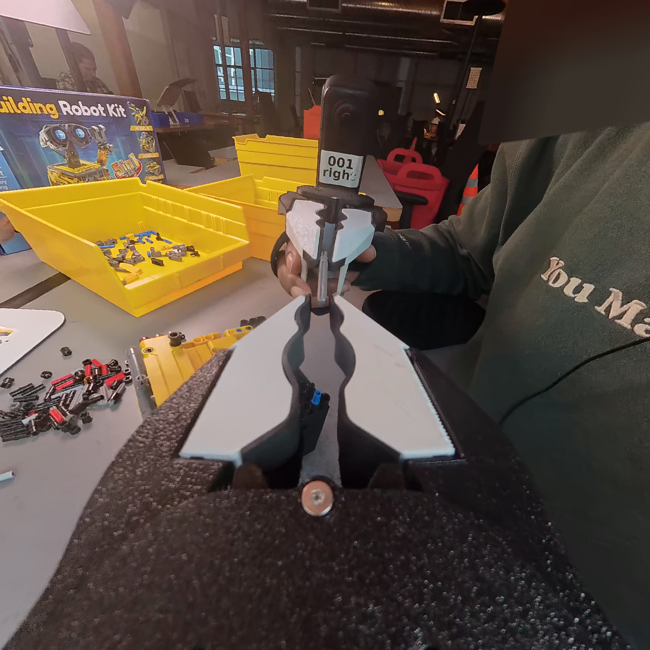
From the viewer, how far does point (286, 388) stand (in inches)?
3.17

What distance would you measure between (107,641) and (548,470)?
226 millimetres

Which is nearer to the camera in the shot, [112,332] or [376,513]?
[376,513]

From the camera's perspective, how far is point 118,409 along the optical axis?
0.249 meters

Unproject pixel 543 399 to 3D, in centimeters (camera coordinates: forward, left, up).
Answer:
(19.0, -15.2, -5.2)

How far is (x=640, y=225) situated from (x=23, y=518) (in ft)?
1.401

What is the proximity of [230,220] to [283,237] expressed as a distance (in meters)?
0.270

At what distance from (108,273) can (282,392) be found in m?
0.330

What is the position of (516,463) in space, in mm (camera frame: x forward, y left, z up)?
(62, -44, -32)

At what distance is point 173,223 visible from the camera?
52.4 centimetres

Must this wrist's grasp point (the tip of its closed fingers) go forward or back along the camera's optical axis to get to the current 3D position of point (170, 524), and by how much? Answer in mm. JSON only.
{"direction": "back", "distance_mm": 105}

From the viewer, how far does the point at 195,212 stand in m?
0.483

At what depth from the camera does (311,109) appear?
8.735ft

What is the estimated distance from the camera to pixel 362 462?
0.075 metres

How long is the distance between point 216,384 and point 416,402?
0.193 feet

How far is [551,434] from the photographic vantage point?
0.178m

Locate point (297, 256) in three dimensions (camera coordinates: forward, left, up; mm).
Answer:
(197, 20, 50)

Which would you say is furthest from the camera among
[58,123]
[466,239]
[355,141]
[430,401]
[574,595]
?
[58,123]

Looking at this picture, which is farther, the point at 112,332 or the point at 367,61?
the point at 367,61

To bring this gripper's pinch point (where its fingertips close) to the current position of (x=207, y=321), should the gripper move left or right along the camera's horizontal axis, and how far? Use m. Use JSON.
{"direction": "left", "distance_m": 0.156}

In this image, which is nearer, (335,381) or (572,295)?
(572,295)

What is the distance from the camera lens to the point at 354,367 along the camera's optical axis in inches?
3.74

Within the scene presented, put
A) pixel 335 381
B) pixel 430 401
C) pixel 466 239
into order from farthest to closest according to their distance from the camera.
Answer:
pixel 466 239
pixel 335 381
pixel 430 401

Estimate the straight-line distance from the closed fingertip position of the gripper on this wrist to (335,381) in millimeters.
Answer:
163

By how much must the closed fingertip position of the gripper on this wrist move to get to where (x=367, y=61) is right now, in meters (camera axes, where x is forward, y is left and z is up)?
(4.604, -0.741, 4.589)

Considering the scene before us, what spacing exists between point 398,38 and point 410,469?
6456 mm

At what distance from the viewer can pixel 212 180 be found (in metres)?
0.763
